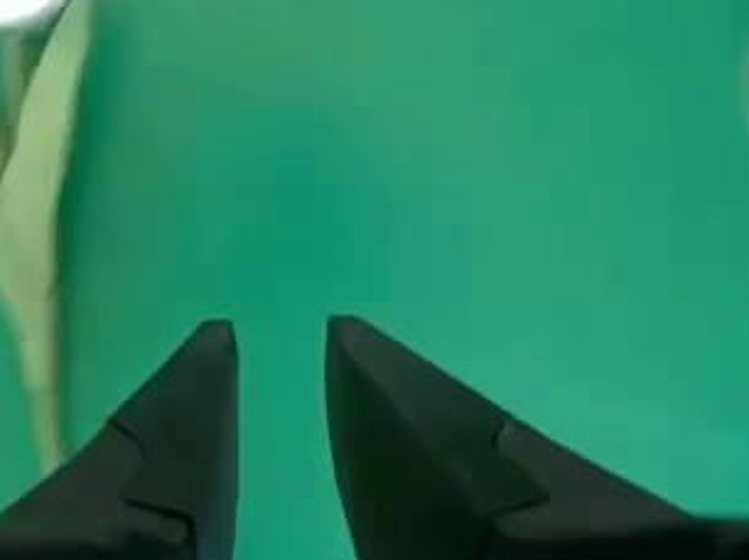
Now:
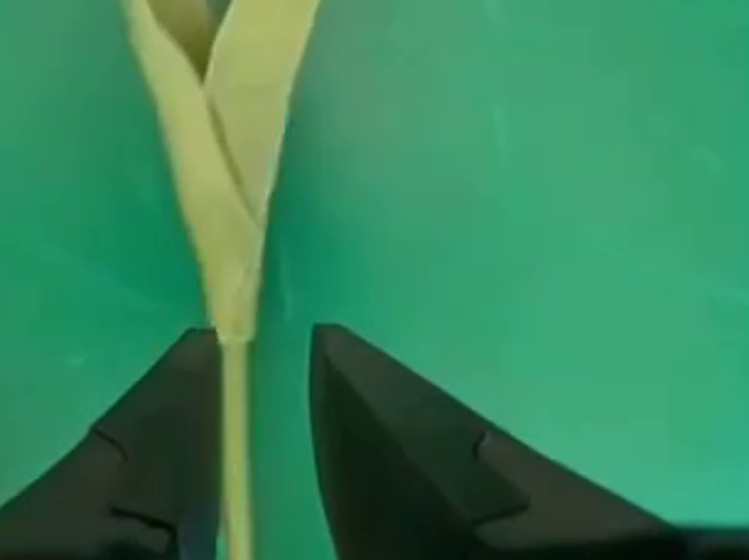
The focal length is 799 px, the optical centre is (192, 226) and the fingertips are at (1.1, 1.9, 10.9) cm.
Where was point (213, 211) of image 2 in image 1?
[13, 299]
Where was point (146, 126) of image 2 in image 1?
out of view
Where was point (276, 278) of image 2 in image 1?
[70, 335]
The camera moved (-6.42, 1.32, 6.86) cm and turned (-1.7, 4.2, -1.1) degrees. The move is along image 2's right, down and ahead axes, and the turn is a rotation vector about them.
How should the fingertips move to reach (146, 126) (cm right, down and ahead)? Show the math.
Same point in image 1: out of view, so can't triangulate
Estimated depth ~ 15.8 cm
Right of the camera = (x - centre x) * depth / focal length = (146 - 192) * 15.8 / 799 = -0.9 cm
Down from the camera = (y - centre y) * depth / focal length = (126 - 226) * 15.8 / 799 = -2.0 cm
Offset = (right, down, depth) - fingertips = (-0.9, -2.0, 15.8) - (1.1, 1.9, 10.9) = (-2.0, -3.9, 4.9) cm
Is that point where the fingertips would close? no
